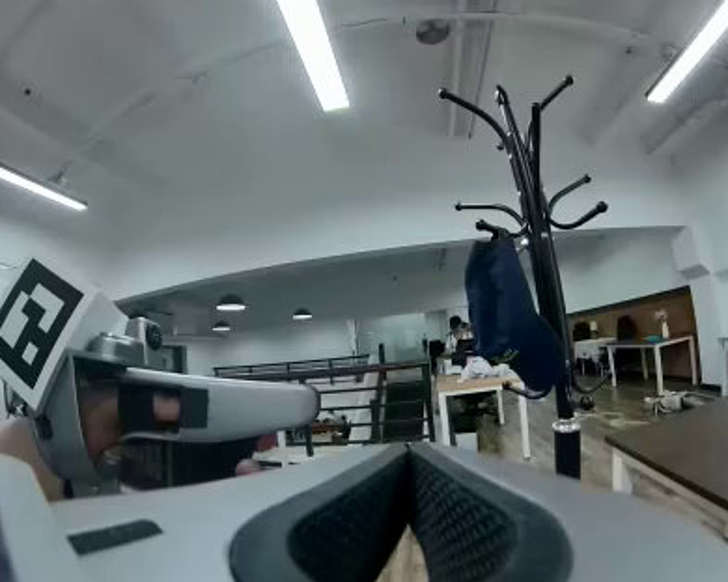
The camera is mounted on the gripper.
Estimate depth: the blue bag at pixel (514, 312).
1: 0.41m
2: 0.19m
1
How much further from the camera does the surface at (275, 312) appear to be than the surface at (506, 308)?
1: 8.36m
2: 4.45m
2
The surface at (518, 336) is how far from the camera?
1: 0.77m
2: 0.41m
2
